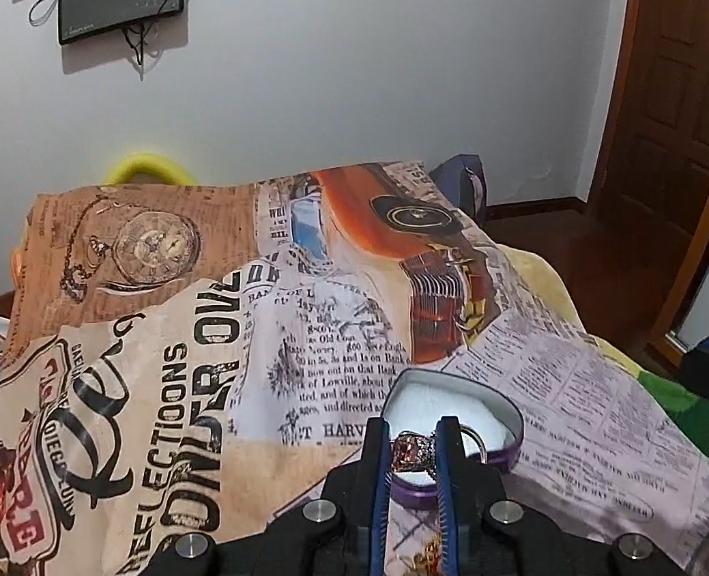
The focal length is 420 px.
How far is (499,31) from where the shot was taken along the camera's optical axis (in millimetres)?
1382

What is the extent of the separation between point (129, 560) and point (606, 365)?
40.7 centimetres

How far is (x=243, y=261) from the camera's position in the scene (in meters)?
0.551

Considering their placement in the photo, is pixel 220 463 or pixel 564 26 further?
pixel 564 26

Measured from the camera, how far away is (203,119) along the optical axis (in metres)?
1.211

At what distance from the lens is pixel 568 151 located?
1.867 m

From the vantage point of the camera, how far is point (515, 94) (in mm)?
1575

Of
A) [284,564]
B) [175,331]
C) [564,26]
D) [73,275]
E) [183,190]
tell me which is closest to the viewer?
[284,564]

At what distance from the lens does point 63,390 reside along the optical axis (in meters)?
0.287

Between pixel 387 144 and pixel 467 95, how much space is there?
39.2 centimetres

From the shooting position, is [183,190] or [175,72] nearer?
[183,190]

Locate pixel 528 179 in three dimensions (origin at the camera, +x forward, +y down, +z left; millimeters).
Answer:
(1877, -544, -828)

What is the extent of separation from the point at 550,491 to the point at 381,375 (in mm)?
159

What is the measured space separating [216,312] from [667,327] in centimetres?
128.6

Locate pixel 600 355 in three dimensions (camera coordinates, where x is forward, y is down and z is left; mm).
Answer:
(347, 62, -233)

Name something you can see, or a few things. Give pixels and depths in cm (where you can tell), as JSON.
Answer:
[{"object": "orange-pink stone", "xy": [411, 458]}, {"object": "wooden door", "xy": [681, 55], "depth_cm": 119.9}, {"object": "open heart-shaped tin", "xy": [503, 415], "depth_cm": 26.9}, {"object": "newspaper-print bedspread", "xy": [306, 362], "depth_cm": 33.0}]

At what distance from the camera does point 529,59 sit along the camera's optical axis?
4.909 ft

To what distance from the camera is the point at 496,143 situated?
5.536 feet
